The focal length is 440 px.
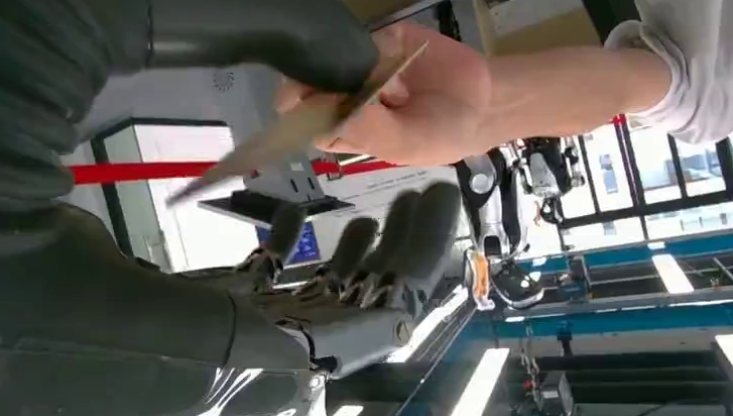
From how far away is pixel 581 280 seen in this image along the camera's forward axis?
13.564ft

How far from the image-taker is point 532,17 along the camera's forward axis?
8.686 ft

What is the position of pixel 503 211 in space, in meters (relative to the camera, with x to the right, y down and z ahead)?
(0.580, 0.015, 1.837)

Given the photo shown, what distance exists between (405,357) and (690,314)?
2.55 meters

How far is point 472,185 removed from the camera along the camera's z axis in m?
1.82

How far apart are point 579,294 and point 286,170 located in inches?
146.38

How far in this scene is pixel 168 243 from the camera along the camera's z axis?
10.482 ft

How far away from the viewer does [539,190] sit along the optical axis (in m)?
4.14

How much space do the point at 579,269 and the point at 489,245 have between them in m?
2.76

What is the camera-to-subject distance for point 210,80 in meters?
1.48

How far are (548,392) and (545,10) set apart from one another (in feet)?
7.07

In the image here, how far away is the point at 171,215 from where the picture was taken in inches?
128.79

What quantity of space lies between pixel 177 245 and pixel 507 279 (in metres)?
2.38

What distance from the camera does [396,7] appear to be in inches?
6.71

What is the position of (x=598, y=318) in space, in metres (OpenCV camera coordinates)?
(2.172, 1.034, 4.041)

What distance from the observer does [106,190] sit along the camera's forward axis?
3507 millimetres

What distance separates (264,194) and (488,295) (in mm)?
1236

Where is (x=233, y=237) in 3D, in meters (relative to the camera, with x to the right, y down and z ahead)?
(-1.138, 0.255, 3.762)
